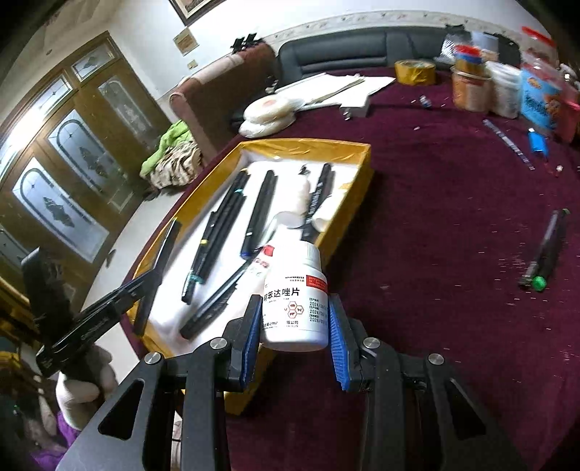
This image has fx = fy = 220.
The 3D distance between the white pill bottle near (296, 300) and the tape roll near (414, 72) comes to 57.1 cm.
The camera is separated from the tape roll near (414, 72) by 34.2 cm.
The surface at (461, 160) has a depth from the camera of 21.8 cm.
